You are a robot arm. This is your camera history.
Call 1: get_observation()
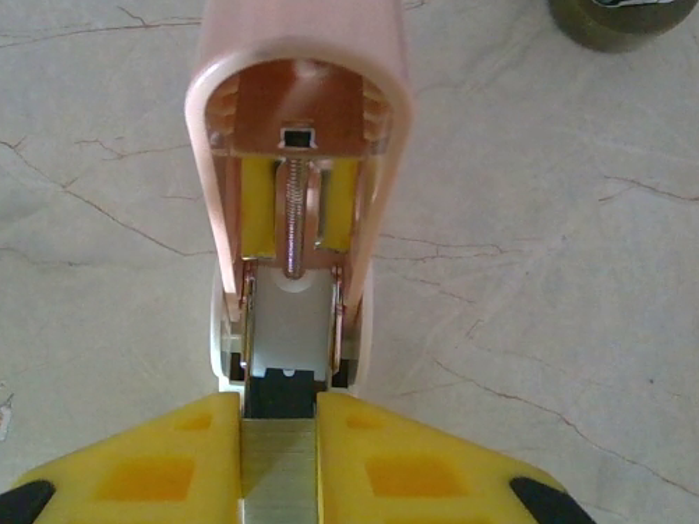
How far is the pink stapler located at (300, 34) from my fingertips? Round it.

The gap is 7 cm.

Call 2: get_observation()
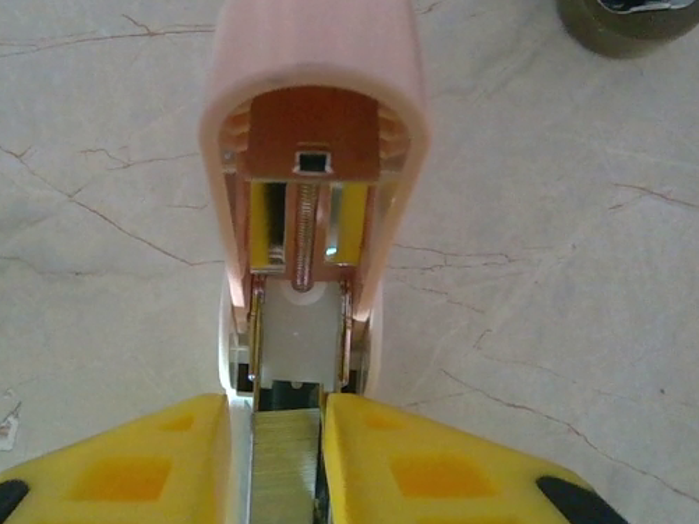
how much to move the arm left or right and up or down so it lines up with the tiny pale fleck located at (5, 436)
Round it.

6 cm left and 2 cm down to line up with the tiny pale fleck located at (5, 436).

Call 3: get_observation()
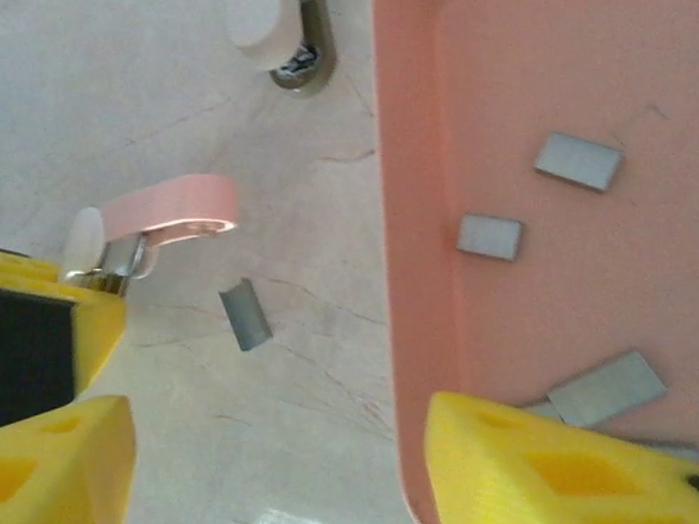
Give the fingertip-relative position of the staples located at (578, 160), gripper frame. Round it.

Estimate: 9 cm right, 2 cm up and 8 cm forward.

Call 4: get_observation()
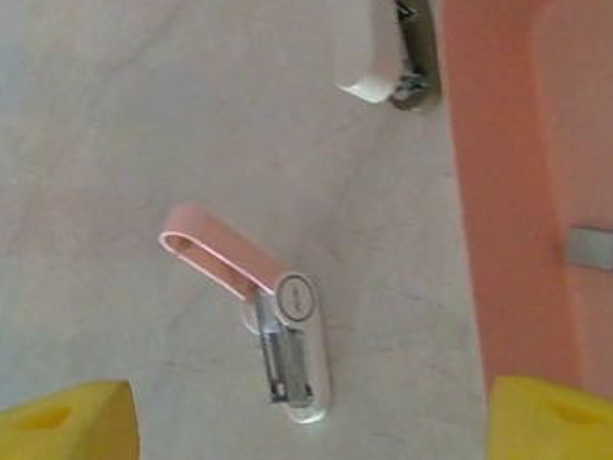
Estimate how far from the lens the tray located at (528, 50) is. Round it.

I'd estimate 26 cm.

